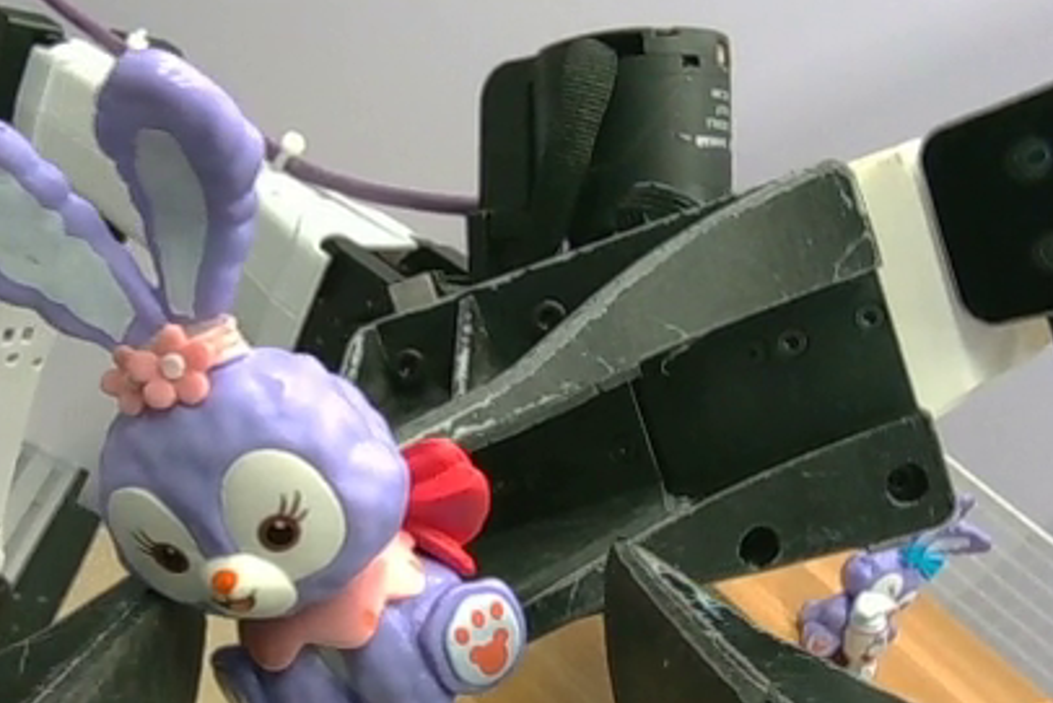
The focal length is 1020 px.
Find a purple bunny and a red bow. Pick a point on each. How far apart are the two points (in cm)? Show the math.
Purple bunny: at (265, 504), depth ≈ 10.5 cm
Red bow: at (449, 504), depth ≈ 12.9 cm
Offset in the image plane ≈ 2.0 cm
Depth offset = 12.9 − 10.5 = 2.4 cm
Straight-line distance = √(offset in the image plane² + depth offset²) = √(2.0² + 2.4²) = 3.1 cm
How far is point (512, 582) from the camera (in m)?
0.164
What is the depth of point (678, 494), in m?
0.195
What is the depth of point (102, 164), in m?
0.396
